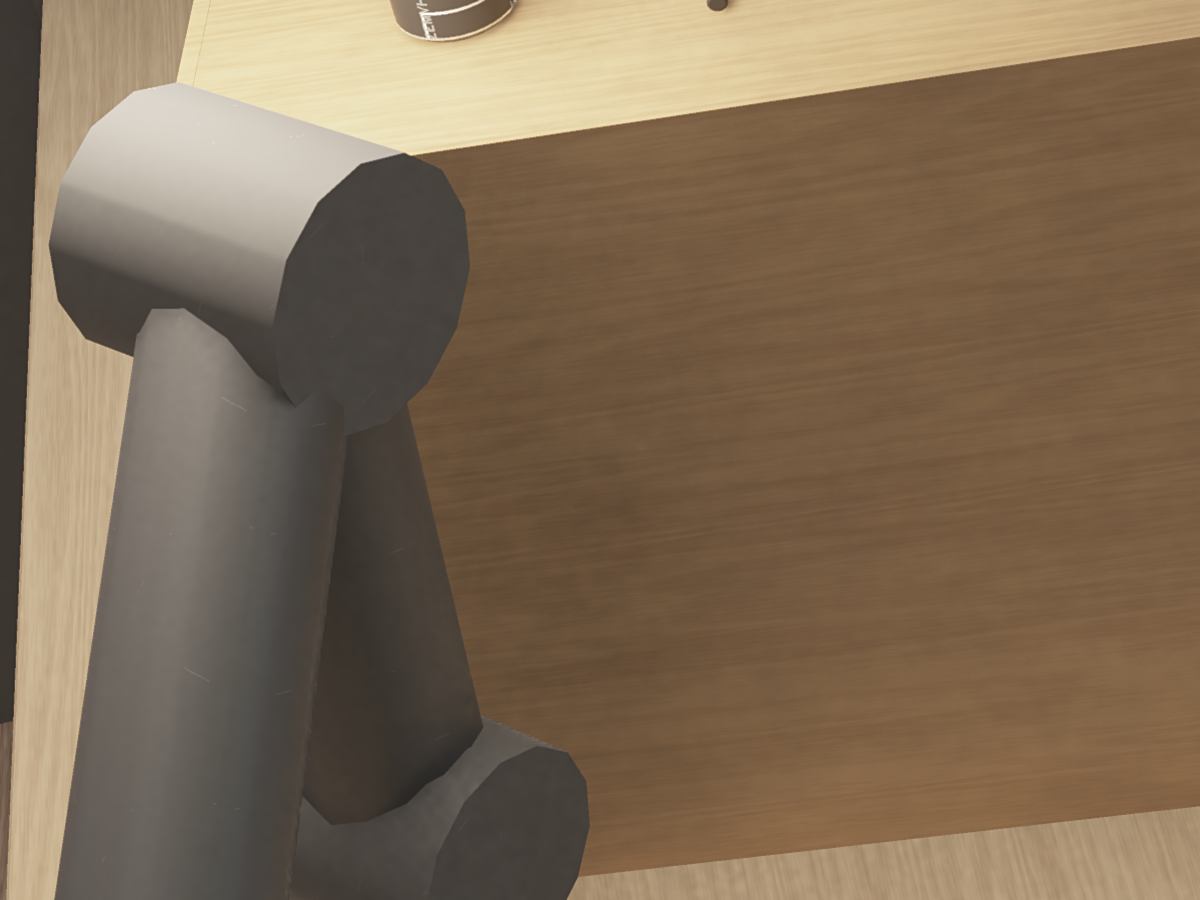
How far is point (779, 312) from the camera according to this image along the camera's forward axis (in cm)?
136.5

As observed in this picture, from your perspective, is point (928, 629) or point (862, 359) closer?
point (862, 359)

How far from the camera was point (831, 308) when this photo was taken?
1362mm

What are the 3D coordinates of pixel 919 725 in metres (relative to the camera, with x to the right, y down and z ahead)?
(0.146, 0.126, 1.526)

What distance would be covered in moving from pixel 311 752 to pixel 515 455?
0.548 ft

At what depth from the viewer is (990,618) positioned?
4.850 feet

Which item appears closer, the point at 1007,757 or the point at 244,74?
the point at 244,74

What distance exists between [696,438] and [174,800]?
35.7cm

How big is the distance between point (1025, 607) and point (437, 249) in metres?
0.383

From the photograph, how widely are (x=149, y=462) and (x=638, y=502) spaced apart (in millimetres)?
317

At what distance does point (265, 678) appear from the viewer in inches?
45.44

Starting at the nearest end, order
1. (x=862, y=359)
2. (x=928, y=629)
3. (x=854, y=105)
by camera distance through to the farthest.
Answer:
(x=854, y=105) → (x=862, y=359) → (x=928, y=629)

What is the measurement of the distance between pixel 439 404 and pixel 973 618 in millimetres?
262

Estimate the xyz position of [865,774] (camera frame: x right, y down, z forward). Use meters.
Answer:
(0.123, 0.150, 1.549)

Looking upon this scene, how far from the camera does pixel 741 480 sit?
1427 mm

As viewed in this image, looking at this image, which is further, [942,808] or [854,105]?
[942,808]

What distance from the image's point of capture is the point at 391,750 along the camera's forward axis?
1.325 meters

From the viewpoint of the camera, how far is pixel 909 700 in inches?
59.64

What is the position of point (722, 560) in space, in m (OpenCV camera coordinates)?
(0.053, 0.048, 1.460)

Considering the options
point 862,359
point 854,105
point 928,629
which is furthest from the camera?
point 928,629

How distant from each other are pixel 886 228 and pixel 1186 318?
132 mm

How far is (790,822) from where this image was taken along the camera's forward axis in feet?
5.159

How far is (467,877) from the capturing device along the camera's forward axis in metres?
1.348
